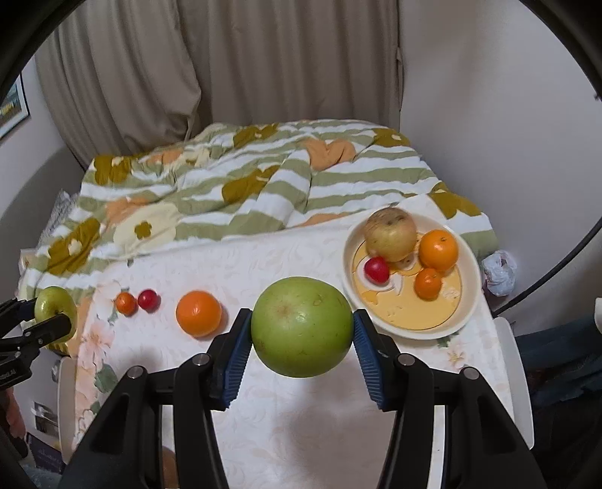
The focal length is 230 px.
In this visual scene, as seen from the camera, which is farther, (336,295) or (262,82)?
(262,82)

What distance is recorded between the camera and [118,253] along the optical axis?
0.61 m

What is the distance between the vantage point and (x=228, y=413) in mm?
202

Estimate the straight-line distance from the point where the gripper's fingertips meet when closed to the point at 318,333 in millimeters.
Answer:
36

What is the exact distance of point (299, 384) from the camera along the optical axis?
0.22m

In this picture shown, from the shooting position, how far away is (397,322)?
0.816 ft

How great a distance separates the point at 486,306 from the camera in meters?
0.23

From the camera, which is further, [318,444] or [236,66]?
[236,66]

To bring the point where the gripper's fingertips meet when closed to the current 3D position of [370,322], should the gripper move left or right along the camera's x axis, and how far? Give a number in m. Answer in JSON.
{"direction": "right", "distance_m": 0.030}

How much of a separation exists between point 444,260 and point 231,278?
0.29 meters

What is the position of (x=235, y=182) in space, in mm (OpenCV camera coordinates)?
(-218, -243, 709)

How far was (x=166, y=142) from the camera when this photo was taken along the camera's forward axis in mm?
1066

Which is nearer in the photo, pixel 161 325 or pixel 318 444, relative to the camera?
pixel 318 444

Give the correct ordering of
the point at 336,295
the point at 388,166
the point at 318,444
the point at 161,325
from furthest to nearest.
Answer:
1. the point at 388,166
2. the point at 161,325
3. the point at 318,444
4. the point at 336,295

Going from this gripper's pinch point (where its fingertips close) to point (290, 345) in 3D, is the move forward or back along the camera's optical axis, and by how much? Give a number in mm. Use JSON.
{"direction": "back", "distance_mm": 37}

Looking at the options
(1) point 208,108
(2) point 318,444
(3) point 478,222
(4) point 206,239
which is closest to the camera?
(2) point 318,444

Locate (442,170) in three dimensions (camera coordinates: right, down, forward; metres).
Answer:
(0.649, -0.396, 0.866)

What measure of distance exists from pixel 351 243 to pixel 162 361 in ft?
0.98

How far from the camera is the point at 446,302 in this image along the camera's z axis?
10.05 inches

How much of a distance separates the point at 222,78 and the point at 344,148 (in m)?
0.80

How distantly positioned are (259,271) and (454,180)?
0.94 m

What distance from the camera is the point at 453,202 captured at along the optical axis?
1.617 ft

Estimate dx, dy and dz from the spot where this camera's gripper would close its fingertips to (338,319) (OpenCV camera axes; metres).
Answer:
(0.015, -0.008, -0.030)

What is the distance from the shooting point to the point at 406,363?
6.9 cm

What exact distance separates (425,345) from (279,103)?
1.36m

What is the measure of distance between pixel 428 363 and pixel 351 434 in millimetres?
119

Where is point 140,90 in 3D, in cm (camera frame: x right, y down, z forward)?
(-86.2, -89.3, 75.8)
